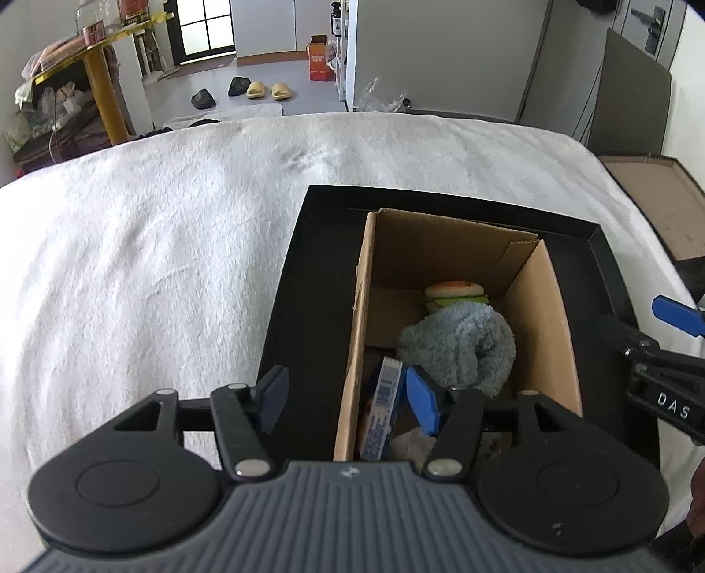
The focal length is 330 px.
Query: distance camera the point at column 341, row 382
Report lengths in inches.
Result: 10.1 in
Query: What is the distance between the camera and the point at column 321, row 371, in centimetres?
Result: 26.0 cm
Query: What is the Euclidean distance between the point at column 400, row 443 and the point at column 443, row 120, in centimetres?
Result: 56.3 cm
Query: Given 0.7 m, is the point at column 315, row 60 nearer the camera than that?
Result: no
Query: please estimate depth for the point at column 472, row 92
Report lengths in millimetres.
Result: 1258 mm
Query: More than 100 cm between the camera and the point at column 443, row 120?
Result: no
